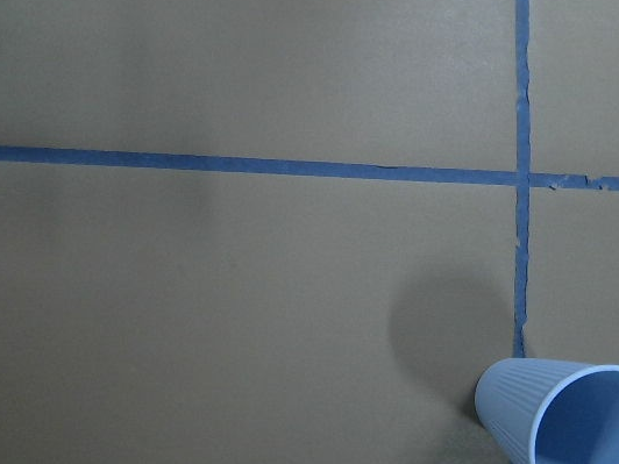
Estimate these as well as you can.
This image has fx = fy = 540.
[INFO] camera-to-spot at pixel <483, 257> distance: 37.1 cm.
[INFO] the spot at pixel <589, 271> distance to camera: 37.5 cm.
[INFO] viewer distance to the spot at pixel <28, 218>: 35.4 cm.
